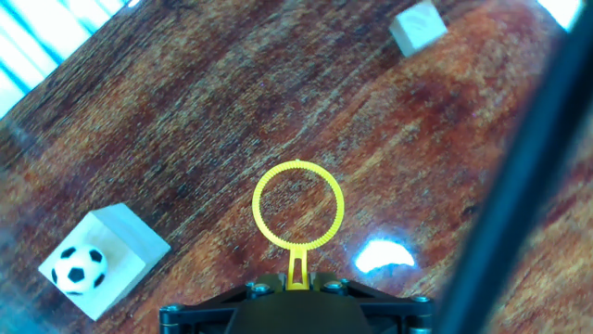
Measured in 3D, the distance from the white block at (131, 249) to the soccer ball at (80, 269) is 39 millimeters.
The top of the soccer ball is 95 millimeters above the table.
